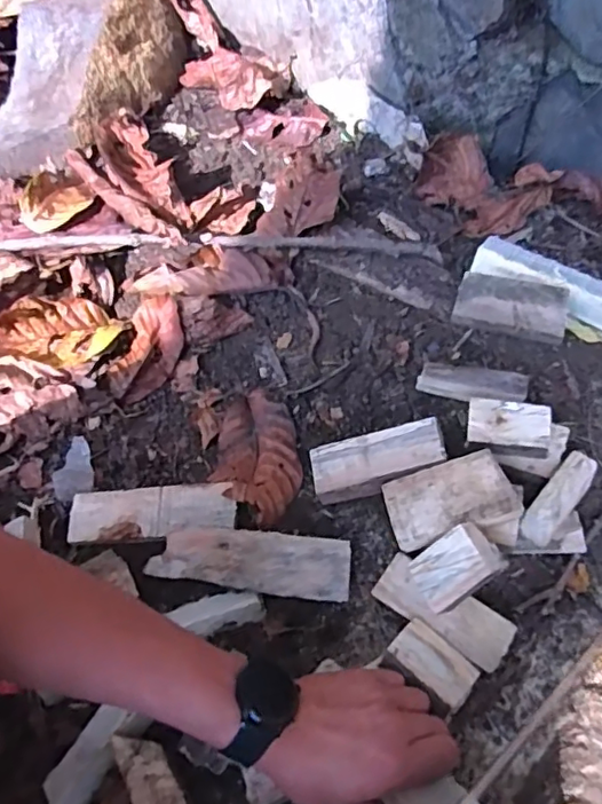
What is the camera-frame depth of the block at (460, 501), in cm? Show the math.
Opposite edges: (384, 500), (521, 500)
True size parallel to the image plane ≈ 11.3 cm
Apparent size = 521 - 384 = 137 px
Focal length ≈ 640 px
Distance = focal length · true size / apparent size = 640 · 11.3 / 137 = 52.8 cm
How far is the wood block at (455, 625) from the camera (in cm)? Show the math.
Opposite edges: (384, 571), (507, 653)
True size parallel to the image plane ≈ 11.8 cm
Apparent size = √((507 - 384)² + (653 - 571)²) = 148 px
Distance = focal length · true size / apparent size = 640 · 11.8 / 148 = 51.0 cm
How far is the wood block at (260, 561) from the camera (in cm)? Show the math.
Opposite edges: (148, 561), (349, 583)
True size parallel to the image plane ≈ 17.1 cm
Apparent size = √((349 - 148)² + (583 - 561)²) = 202 px
Distance = focal length · true size / apparent size = 640 · 17.1 / 202 = 54.2 cm
